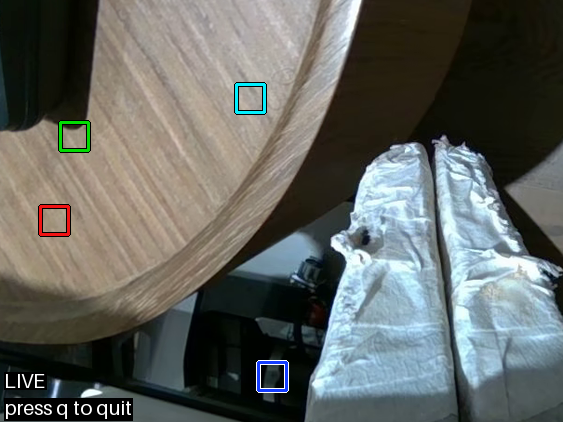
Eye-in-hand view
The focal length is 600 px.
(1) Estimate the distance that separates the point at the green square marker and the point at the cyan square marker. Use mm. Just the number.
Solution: 86
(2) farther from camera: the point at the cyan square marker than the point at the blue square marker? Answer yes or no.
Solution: no
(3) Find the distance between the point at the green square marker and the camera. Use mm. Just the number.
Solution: 260
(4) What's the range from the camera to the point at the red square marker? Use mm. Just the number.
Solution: 277
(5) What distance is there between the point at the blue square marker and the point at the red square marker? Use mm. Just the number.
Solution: 462
